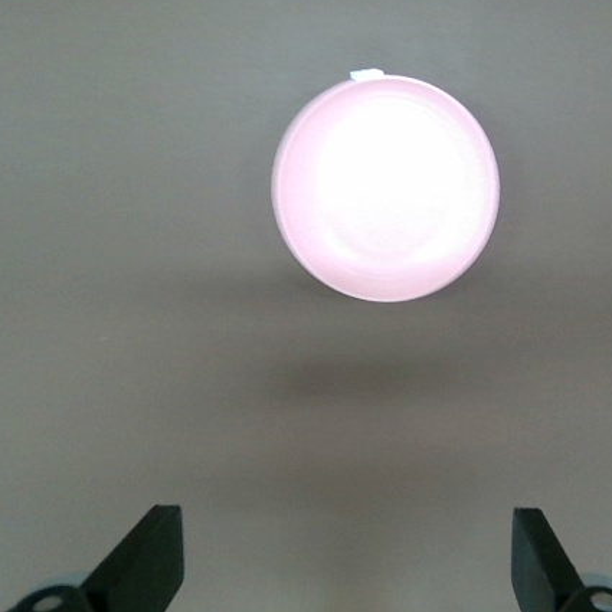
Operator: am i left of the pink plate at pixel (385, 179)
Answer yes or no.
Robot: yes
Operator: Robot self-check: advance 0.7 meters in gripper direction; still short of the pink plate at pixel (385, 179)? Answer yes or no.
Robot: no
